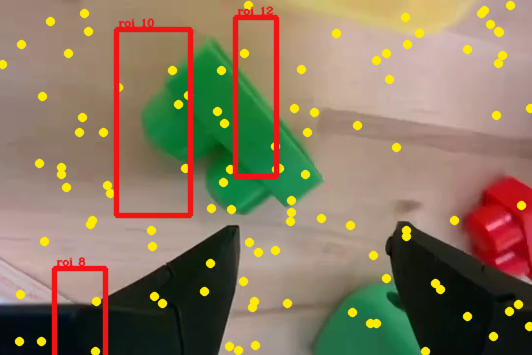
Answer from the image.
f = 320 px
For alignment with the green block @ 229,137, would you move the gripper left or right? Left
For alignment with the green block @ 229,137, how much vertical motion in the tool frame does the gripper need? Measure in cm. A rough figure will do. Up: 3 centimeters
